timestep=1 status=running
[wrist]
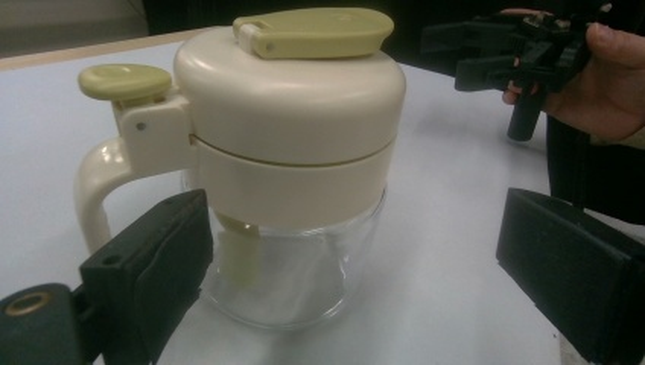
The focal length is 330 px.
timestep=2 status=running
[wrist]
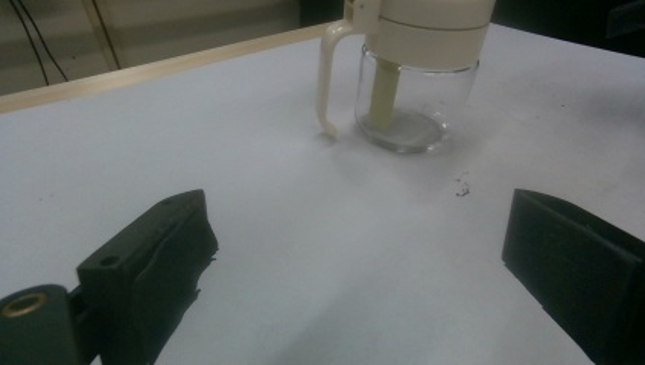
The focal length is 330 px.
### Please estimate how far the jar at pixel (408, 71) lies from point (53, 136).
273 mm

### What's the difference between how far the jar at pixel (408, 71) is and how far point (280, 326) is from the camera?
62 mm

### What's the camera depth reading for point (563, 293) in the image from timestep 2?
73 mm

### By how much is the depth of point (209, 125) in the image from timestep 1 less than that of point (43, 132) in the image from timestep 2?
169 mm

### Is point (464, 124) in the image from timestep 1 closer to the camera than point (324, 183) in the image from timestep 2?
no

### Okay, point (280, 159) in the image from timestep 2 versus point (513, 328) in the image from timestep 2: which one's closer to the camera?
point (513, 328) in the image from timestep 2

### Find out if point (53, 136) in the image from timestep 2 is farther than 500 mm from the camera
no

